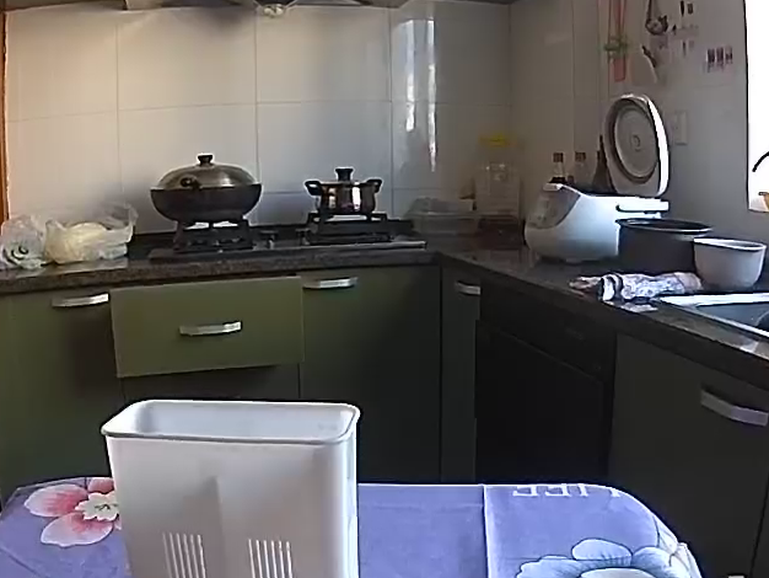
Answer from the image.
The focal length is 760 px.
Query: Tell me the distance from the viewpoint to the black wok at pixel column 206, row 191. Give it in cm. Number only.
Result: 198.4
